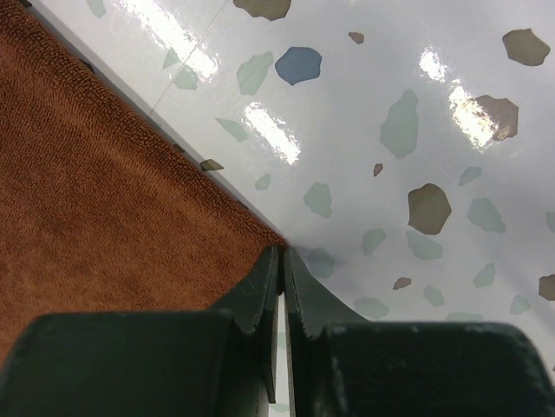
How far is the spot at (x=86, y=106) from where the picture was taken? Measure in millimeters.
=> About 134 millimeters
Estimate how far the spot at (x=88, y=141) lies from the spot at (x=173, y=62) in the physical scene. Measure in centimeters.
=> About 5.0 centimeters
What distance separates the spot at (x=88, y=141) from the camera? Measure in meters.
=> About 0.140 meters
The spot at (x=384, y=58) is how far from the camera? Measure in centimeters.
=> About 10.9 centimeters
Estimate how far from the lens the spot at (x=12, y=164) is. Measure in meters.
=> About 0.153 meters
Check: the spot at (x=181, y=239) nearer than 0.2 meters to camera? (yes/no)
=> Yes
